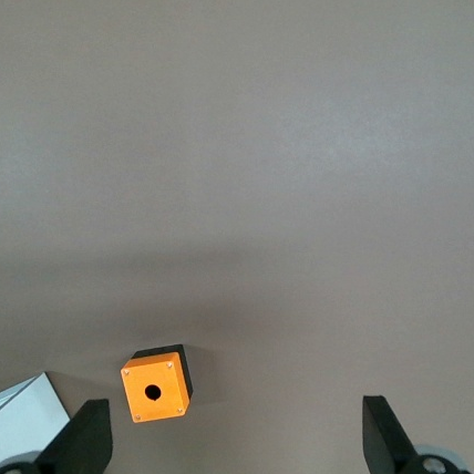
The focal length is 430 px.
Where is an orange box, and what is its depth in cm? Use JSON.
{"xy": [155, 375], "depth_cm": 55.9}
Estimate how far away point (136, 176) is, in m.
0.587
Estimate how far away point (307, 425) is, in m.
0.632
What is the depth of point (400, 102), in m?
0.563
